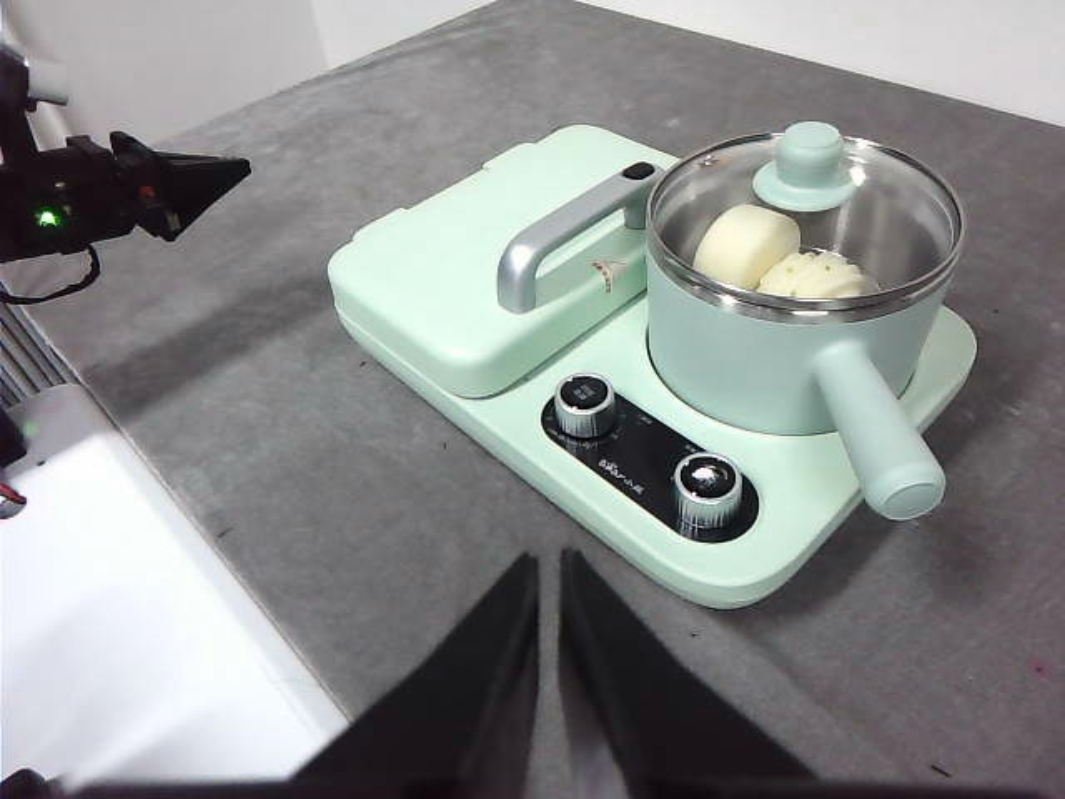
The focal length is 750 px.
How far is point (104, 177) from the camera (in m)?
0.45
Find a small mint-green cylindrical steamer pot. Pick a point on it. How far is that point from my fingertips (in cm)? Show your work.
Where the fingertips would meet: at (551, 577), depth ≈ 12.3 cm
Small mint-green cylindrical steamer pot: at (762, 362), depth ≈ 36.8 cm
Forward = object depth - fingertip depth = 36.8 - 12.3 = 24.5 cm
Right of the fingertips ≈ 10.5 cm
Down from the fingertips ≈ -4.7 cm
Total distance = √(forward² + right² + down²) = √(24.5² + 10.5² + (-4.7)²) = 27.1 cm
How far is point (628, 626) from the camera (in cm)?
9.5
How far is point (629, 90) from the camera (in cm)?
82.4
